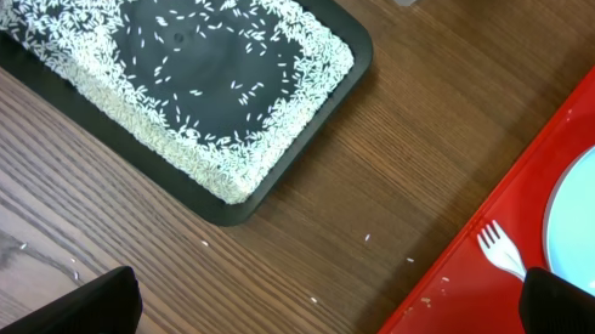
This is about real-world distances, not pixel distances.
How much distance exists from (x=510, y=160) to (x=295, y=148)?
19.2 centimetres

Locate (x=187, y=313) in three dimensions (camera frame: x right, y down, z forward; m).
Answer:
(-0.094, 0.126, 0.354)

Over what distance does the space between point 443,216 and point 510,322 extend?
0.12 m

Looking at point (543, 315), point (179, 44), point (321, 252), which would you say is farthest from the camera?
point (321, 252)

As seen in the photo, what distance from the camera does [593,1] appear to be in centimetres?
31.8

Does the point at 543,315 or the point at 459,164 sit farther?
the point at 459,164

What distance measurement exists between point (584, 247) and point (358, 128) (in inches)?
9.22

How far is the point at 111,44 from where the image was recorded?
0.32 meters

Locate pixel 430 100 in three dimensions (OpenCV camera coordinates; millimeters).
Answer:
(115, -58, 330)

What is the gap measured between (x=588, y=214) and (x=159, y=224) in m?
0.38

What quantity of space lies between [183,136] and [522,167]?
293mm

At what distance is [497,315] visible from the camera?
350mm

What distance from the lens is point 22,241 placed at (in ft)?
1.14

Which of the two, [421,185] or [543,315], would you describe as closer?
[543,315]

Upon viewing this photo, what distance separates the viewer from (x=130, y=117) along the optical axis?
1.081ft

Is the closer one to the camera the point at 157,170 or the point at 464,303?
the point at 157,170

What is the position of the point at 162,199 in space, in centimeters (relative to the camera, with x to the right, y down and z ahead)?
(-11.2, 2.7, 34.2)

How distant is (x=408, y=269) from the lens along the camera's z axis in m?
0.35

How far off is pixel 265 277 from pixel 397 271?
0.12 meters

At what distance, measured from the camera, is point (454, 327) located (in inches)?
13.86

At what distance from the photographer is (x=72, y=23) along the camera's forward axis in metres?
0.32

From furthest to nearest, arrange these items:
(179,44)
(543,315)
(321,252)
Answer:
(321,252), (179,44), (543,315)

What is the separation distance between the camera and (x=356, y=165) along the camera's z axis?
337 millimetres
